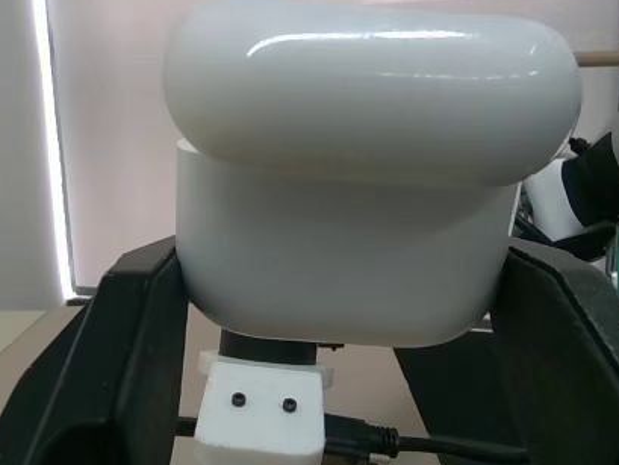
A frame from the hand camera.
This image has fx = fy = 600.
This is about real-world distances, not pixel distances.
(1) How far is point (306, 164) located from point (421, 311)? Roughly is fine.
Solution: 3 centimeters
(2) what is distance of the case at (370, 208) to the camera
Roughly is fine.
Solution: 8 centimeters
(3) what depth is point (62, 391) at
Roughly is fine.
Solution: 6 centimeters
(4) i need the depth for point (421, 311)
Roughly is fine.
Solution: 9 centimeters
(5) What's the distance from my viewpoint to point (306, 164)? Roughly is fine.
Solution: 8 centimeters
